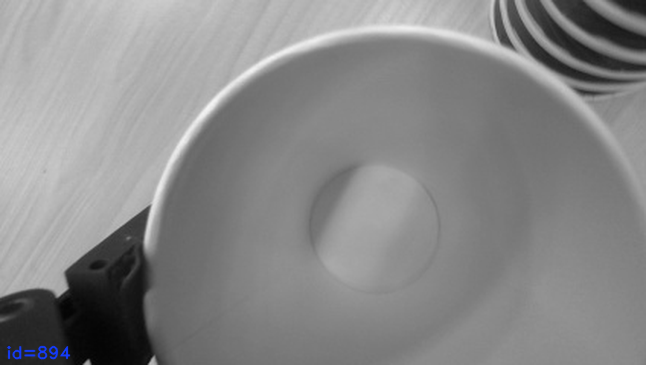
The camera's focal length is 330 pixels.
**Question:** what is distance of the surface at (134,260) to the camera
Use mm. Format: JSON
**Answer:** {"estimate_mm": 62}

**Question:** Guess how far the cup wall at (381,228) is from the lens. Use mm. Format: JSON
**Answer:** {"estimate_mm": 142}

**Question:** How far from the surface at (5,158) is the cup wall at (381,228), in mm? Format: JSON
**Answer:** {"estimate_mm": 226}

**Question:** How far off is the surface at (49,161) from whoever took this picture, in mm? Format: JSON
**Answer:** {"estimate_mm": 194}

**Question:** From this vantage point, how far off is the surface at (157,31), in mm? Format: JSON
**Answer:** {"estimate_mm": 190}

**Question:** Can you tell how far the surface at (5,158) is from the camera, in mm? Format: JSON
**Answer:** {"estimate_mm": 198}

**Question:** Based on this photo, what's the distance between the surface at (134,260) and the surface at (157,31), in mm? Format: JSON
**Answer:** {"estimate_mm": 175}

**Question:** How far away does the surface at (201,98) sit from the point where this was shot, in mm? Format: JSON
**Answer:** {"estimate_mm": 183}

